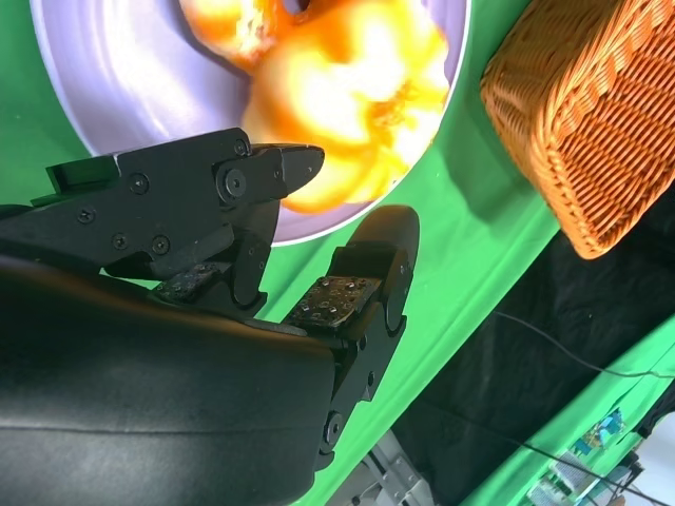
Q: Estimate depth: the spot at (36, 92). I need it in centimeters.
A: about 15.1 cm
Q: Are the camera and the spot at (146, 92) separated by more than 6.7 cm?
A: yep
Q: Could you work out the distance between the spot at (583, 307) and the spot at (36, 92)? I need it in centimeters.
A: about 80.9 cm
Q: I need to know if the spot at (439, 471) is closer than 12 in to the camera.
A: nope
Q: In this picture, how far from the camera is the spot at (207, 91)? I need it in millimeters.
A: about 175 mm
